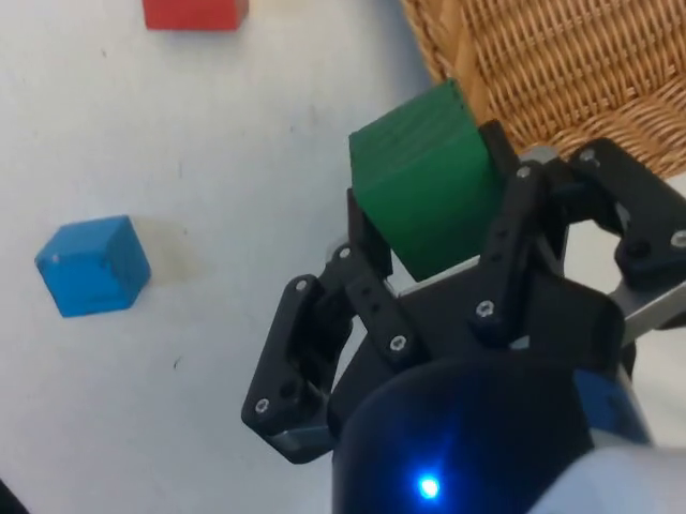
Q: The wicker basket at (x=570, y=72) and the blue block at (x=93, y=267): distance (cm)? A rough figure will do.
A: Around 32 cm.
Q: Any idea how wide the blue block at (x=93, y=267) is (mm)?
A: Around 70 mm.
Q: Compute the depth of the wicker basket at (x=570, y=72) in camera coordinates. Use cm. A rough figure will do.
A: Around 39 cm.
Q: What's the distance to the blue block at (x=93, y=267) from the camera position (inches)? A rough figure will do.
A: Around 17 in.
